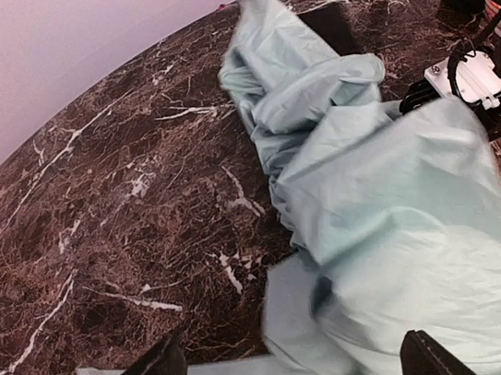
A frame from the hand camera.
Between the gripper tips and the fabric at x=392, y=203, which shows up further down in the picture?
the gripper tips
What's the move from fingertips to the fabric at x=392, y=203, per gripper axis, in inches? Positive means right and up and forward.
2.0, 0.6, 3.1
